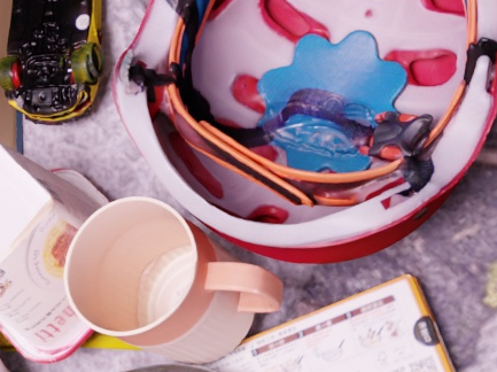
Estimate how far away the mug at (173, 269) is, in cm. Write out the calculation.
Edges: (76, 232), (242, 340)
Physical span ≈ 11.9 cm
Apparent span = √((242 − 76)² + (340 − 232)²) = 198 px
Focal length ≈ 1050 px
Depth = focal length × physical span ÷ apparent span = 1050 × 11.9 ÷ 198 = 63.1 cm
